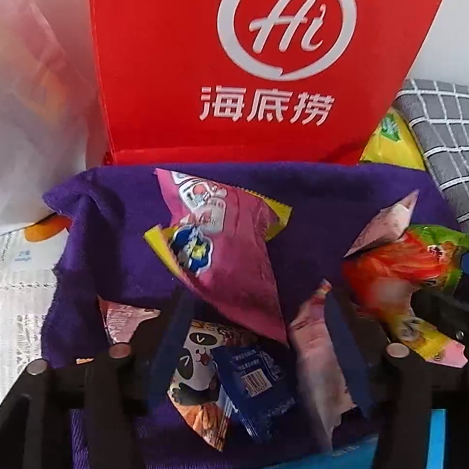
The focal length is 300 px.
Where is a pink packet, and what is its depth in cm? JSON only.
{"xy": [214, 243], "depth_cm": 15.3}
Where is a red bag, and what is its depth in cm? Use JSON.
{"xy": [262, 24], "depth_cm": 14.2}
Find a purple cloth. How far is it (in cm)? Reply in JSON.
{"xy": [112, 203], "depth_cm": 20.1}
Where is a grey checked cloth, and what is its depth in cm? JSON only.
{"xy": [467, 134], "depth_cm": 31.9}
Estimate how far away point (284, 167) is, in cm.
24.0
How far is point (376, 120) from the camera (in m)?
0.23
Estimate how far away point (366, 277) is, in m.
0.19
